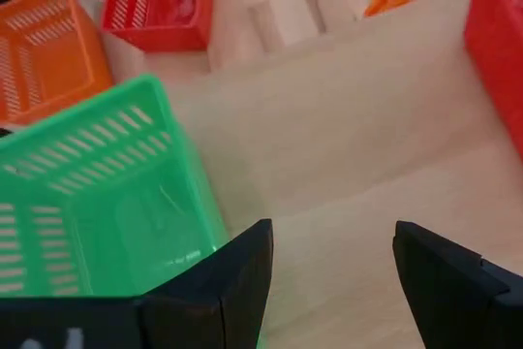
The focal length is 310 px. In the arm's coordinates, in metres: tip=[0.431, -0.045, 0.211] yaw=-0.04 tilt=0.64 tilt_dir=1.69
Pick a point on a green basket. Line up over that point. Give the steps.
Green basket: pixel (110, 218)
Spot straight below the gripper: (340, 243)
Offset right in the picture ≈ -0.143 m
Offset up in the picture ≈ 0.014 m
Picture right, in the arm's axes = (cos(yaw), sin(yaw)) = (cos(-0.04), sin(-0.04)) = (0.999, -0.040)
Picture up, in the arm's axes = (-sin(yaw), cos(yaw)) = (0.040, 0.999)
Move = offset right * picture right + offset up * picture up = -0.143 * (0.999, -0.040) + 0.014 * (0.040, 0.999) = (-0.142, 0.020) m
Target = tip + move = (0.431, -0.045) + (-0.142, 0.020) = (0.289, -0.025) m
Length of the move = sqrt((-0.142)^2 + 0.020^2) = 0.143 m
Lined up before the move (within 0.02 m)? 0.143 >= 0.02, so no
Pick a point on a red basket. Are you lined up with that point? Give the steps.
Red basket: pixel (145, 22)
Spot straight below the gripper: (340, 243)
Offset right in the picture ≈ -0.239 m
Offset up in the picture ≈ 0.278 m
Picture right, in the arm's axes = (cos(yaw), sin(yaw)) = (cos(-0.04), sin(-0.04)) = (0.999, -0.040)
Picture up, in the arm's axes = (-sin(yaw), cos(yaw)) = (0.040, 0.999)
Move = offset right * picture right + offset up * picture up = -0.239 * (0.999, -0.040) + 0.278 * (0.040, 0.999) = (-0.228, 0.287) m
Target = tip + move = (0.431, -0.045) + (-0.228, 0.287) = (0.203, 0.242) m
Length of the move = sqrt((-0.228)^2 + 0.287^2) = 0.367 m
Lined up (within 0.02 m)? 0.367 >= 0.02, so no
